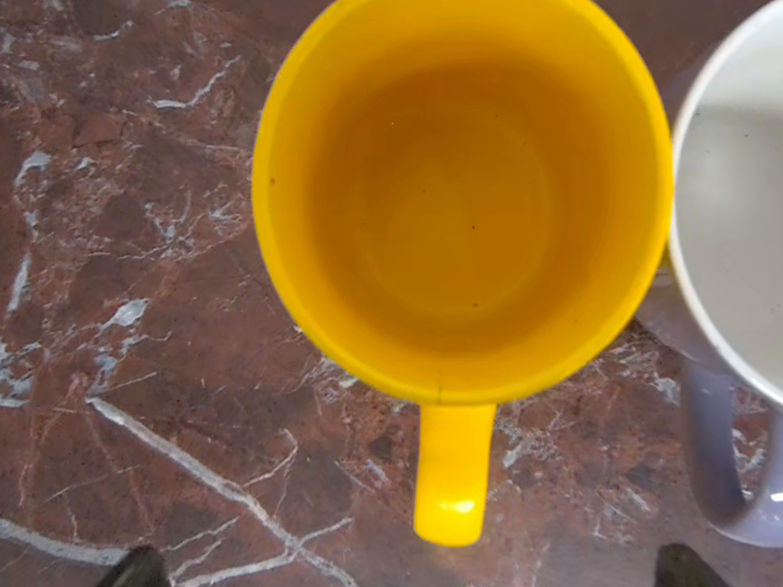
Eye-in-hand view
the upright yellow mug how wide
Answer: 8 cm
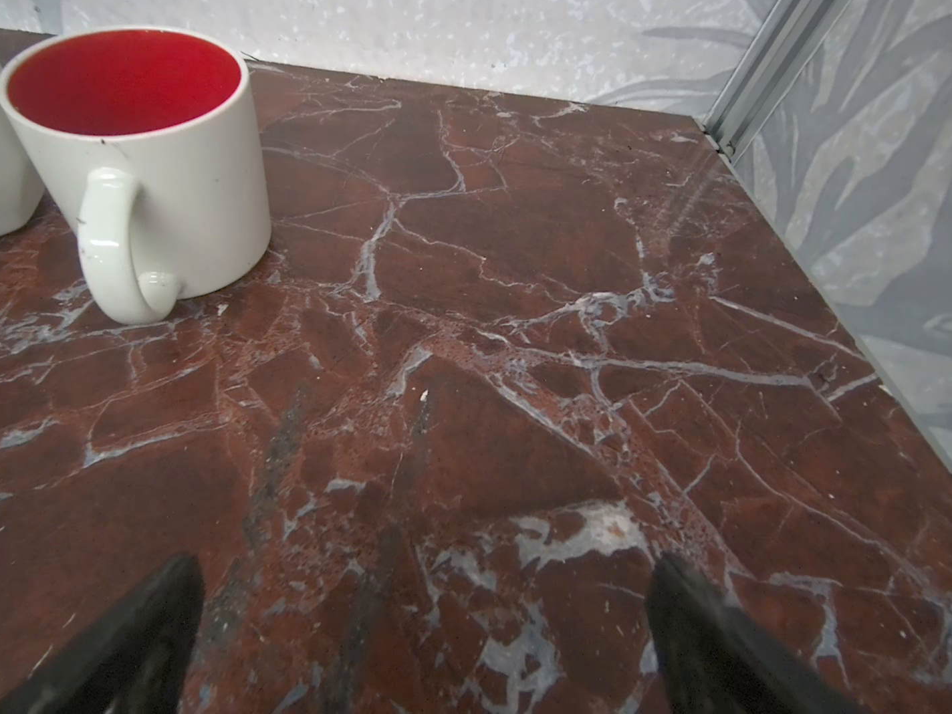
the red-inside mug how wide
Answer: 8 cm
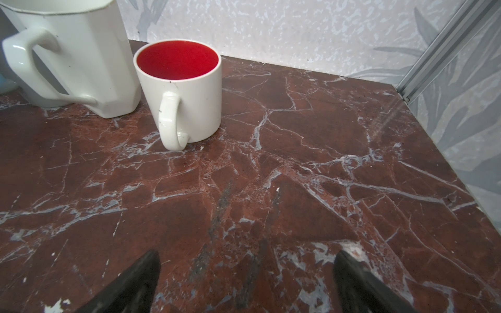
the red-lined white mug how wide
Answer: 8 cm
